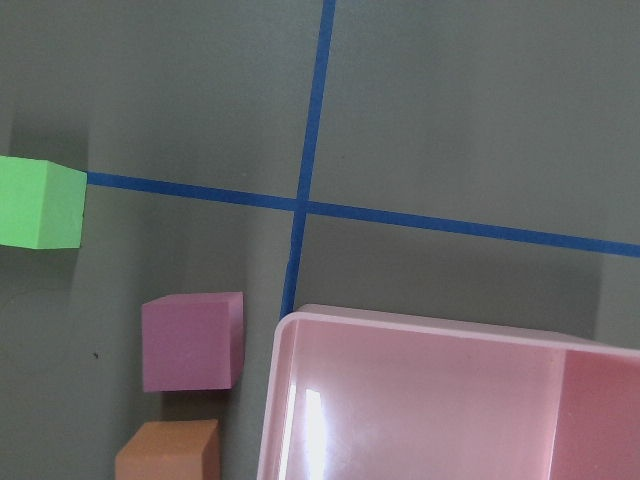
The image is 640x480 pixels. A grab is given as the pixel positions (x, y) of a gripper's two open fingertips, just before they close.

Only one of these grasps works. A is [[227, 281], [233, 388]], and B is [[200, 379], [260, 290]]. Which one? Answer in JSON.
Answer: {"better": "A", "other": "finger_hits_object"}

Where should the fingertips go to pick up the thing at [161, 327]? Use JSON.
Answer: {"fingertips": [[137, 337], [257, 337]]}

